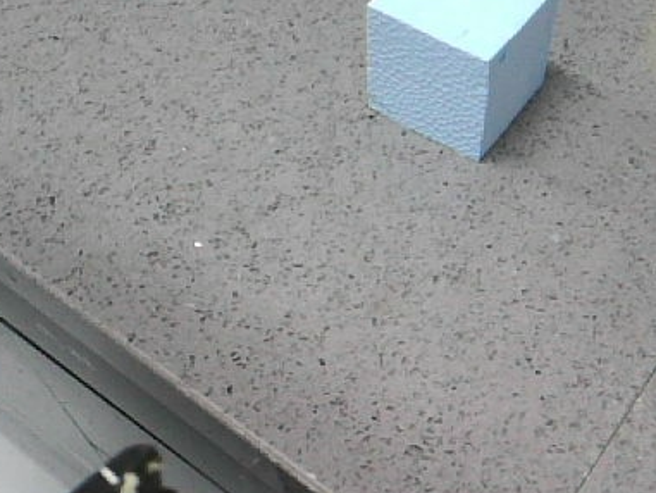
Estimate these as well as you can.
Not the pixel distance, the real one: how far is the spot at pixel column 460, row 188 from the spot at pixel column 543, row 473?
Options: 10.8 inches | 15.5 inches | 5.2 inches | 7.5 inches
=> 5.2 inches
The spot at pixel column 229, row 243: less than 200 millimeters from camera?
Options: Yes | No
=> No
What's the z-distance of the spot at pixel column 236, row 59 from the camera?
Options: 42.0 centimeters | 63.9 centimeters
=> 42.0 centimeters
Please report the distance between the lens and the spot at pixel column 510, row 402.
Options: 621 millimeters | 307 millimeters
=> 307 millimeters
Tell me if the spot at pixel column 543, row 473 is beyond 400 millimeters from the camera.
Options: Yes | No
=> No
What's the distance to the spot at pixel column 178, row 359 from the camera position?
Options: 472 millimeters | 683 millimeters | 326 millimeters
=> 326 millimeters
